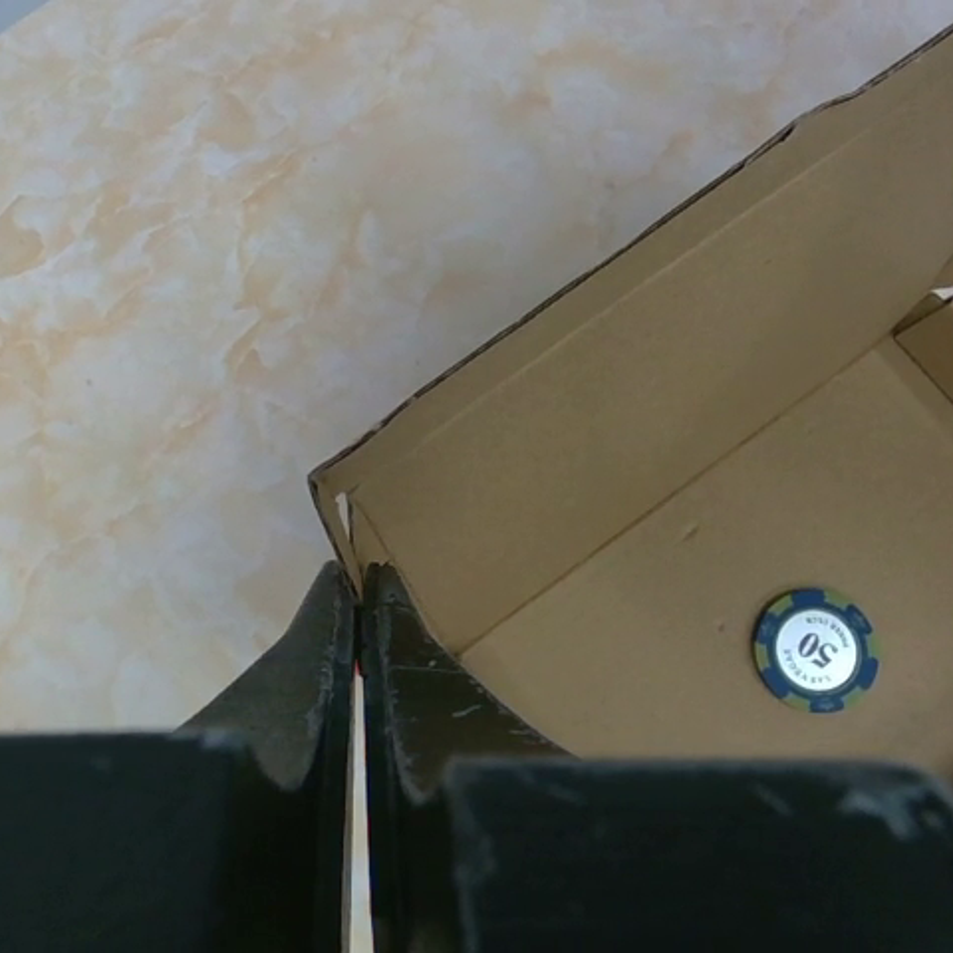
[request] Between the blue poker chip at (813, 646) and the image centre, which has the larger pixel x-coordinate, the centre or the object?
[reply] The object.
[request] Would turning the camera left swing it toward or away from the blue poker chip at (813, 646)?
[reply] Away from.
